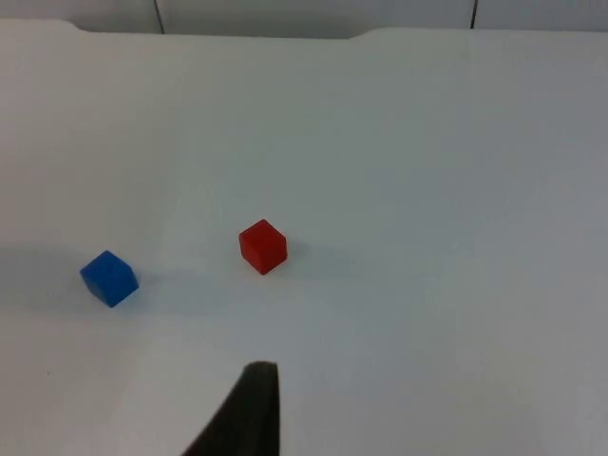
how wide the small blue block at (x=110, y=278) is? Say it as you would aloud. Four centimetres
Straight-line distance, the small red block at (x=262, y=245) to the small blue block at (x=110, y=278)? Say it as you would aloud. Twelve centimetres
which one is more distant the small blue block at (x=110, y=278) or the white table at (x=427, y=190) The white table
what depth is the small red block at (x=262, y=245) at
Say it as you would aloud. Forty-eight centimetres
